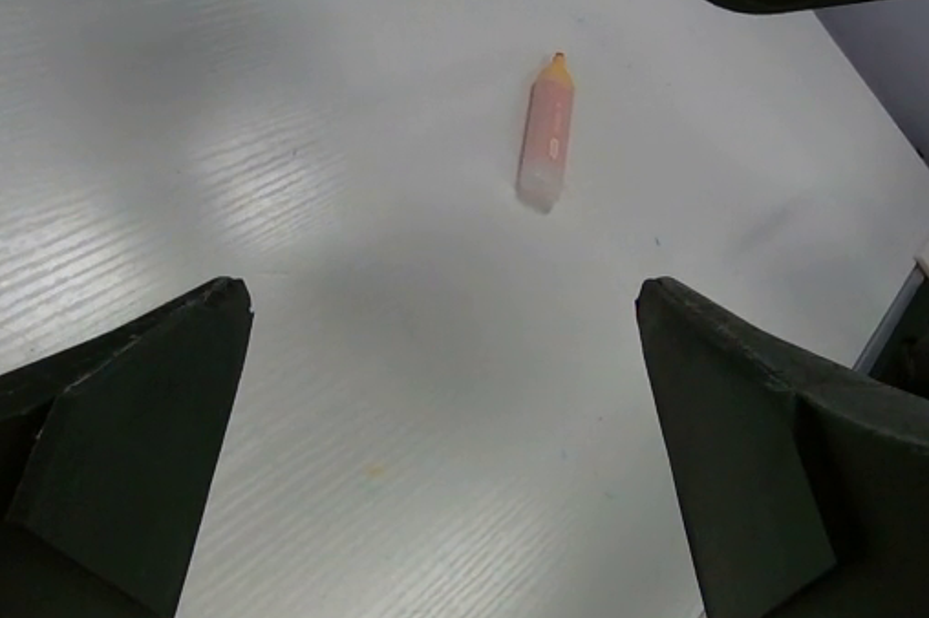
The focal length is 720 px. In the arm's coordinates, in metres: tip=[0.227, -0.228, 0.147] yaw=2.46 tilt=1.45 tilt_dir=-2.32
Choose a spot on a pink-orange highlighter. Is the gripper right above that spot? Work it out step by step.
Pink-orange highlighter: at (551, 97)
Where the gripper would land: (266, 436)
Gap right in the picture: about 0.125 m
Gap up in the picture: about 0.194 m
Picture right, in the arm's axes = (cos(yaw), sin(yaw)) = (cos(2.46), sin(2.46)) = (-0.777, 0.630)
Picture up, in the arm's axes = (-sin(yaw), cos(yaw)) = (-0.630, -0.777)
Move = gap right * picture right + gap up * picture up = 0.125 * (-0.777, 0.630) + 0.194 * (-0.630, -0.777) = (-0.219, -0.072) m
New position = tip + move = (0.227, -0.228) + (-0.219, -0.072) = (0.008, -0.300) m
Length of the move = sqrt((-0.219)^2 + (-0.072)^2) = 0.231 m
Lined up (within 0.02 m)? 0.231 >= 0.02, so no
